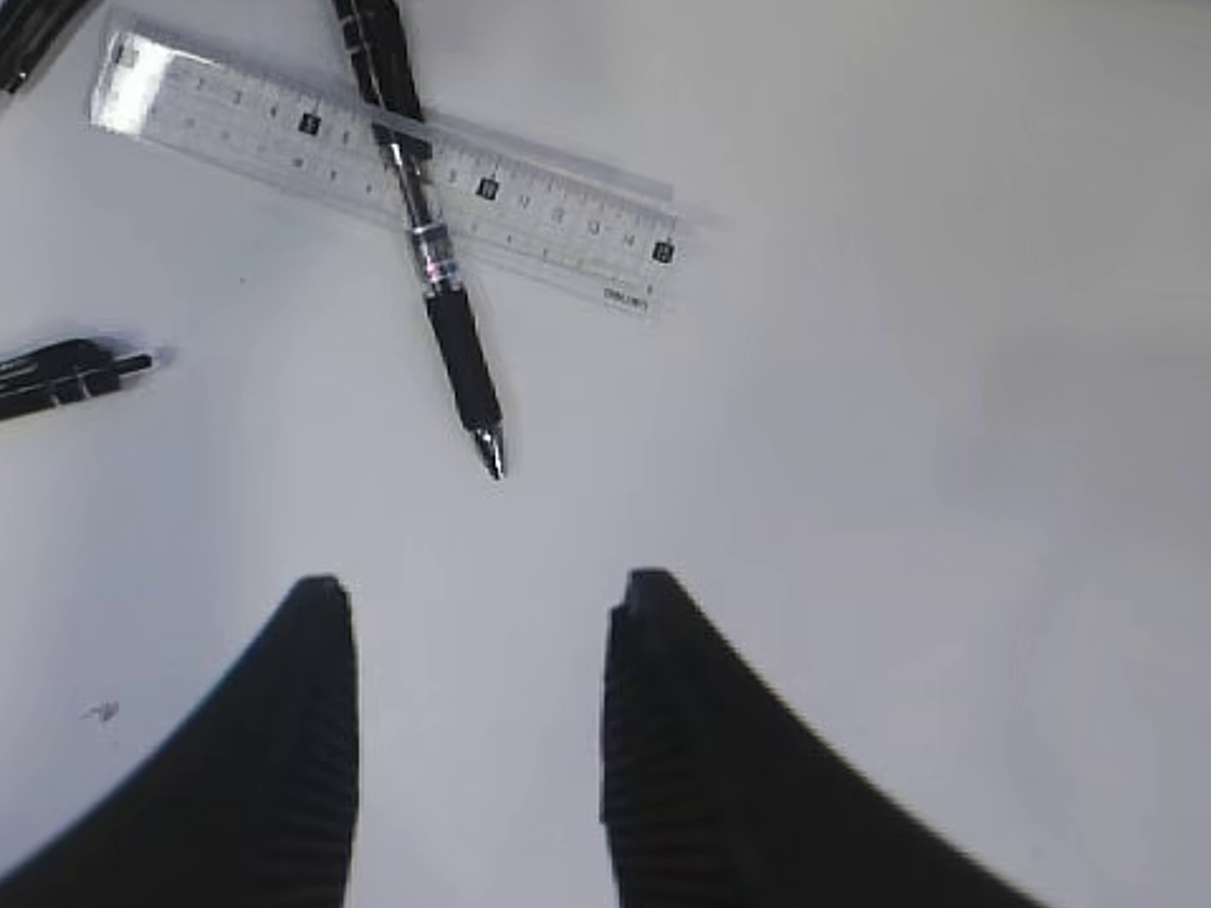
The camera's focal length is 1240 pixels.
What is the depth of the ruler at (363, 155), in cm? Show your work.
Physical size ≈ 16.0 cm
Endpoints: (102, 68), (678, 260)
Size in the image = sqrt((678 - 102)^2 + (260 - 68)^2) = 607 px
Depth = focal length * physical size / size in the image = 1240 * 16.0 / 607 = 32.7 cm
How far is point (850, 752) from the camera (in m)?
0.37
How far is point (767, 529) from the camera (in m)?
0.36
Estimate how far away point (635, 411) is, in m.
0.35
